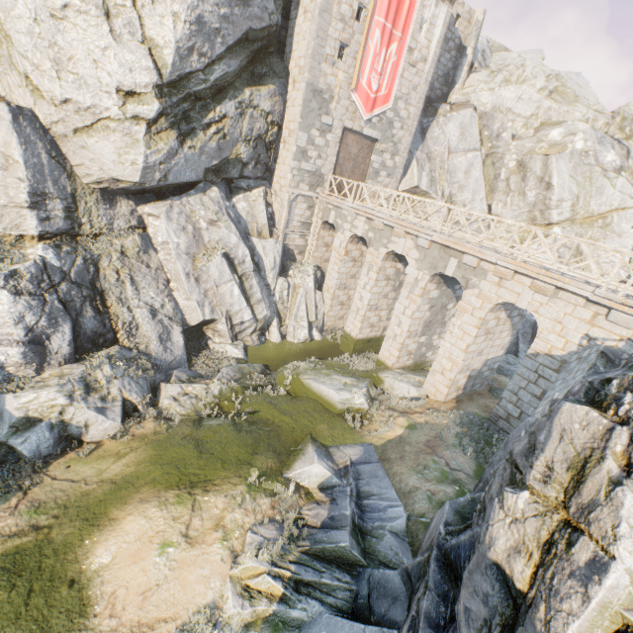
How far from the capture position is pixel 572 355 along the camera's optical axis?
33.7 ft

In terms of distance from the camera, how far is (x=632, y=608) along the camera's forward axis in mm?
2430

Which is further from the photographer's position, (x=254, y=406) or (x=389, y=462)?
(x=254, y=406)

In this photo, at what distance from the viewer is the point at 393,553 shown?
793cm

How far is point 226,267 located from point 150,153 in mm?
5797

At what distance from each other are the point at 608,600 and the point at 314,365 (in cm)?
1328

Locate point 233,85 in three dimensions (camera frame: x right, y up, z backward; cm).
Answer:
(-417, 1165, -1597)

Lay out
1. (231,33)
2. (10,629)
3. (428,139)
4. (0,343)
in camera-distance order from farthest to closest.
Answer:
(428,139)
(231,33)
(0,343)
(10,629)

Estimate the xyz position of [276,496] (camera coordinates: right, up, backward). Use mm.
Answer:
(-1136, -5091, -8977)

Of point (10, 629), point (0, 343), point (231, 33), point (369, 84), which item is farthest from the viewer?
point (369, 84)

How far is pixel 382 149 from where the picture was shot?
21094mm

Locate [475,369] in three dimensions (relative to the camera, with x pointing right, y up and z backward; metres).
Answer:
(7.27, -2.42, -14.50)

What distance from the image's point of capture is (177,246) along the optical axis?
15.4 m

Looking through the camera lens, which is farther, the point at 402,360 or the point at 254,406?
the point at 402,360

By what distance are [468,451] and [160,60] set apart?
1912 centimetres

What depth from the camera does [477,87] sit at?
82.6 ft

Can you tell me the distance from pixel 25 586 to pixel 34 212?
11.9m

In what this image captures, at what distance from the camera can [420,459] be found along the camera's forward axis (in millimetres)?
10734

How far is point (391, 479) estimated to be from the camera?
10062 mm

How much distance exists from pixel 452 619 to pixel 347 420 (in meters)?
7.51

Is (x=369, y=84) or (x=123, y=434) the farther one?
(x=369, y=84)

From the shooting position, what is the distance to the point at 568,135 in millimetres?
24297

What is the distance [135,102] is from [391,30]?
1436 cm
